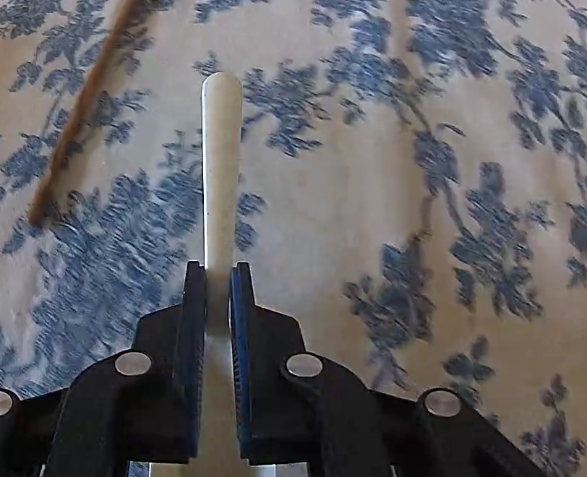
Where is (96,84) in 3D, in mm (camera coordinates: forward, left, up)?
(169, 84, 65)

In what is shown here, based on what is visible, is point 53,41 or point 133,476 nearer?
point 133,476

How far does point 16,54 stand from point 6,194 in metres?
0.083

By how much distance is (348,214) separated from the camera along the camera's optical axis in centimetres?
15.3

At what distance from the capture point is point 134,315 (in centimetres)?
13.6

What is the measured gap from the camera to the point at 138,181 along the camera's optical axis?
0.153 metres

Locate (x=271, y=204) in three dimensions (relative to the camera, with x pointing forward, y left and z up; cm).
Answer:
(15.3, 0.8, 1.1)

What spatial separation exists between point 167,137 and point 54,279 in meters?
0.068

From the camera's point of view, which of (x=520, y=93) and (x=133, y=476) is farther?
(x=520, y=93)

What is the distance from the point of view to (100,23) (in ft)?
0.603

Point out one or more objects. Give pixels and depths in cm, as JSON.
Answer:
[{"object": "brown chopstick", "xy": [98, 76], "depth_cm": 17.1}, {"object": "white ceramic spoon", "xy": [220, 157], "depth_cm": 14.0}]

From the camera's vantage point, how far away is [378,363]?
5.29 inches

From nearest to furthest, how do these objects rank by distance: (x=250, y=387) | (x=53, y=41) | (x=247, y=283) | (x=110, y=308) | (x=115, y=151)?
(x=250, y=387) → (x=247, y=283) → (x=110, y=308) → (x=115, y=151) → (x=53, y=41)

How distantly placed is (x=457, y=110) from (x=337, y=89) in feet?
0.170

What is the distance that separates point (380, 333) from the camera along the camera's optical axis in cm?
13.8

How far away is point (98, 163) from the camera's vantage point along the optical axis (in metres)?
0.155

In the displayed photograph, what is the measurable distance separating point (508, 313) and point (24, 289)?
0.168 metres

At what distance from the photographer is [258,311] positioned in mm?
103
